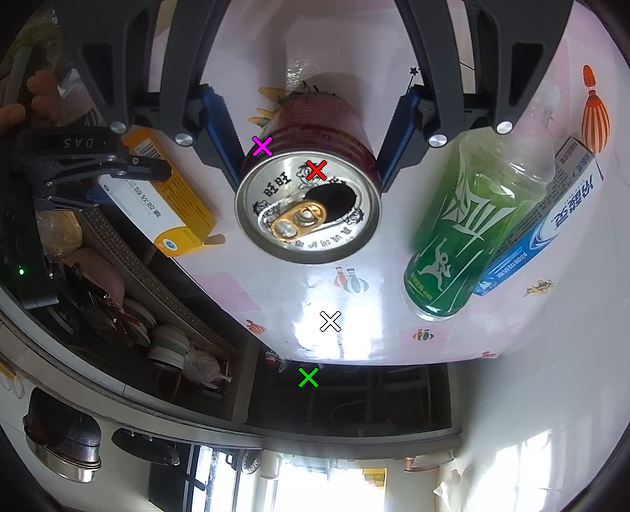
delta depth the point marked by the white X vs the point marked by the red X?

Approx. 0.262 meters.

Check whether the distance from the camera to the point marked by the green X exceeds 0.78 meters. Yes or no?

Yes.

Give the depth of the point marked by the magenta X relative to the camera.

Approx. 0.093 meters.

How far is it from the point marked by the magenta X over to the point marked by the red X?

Approx. 0.026 meters.

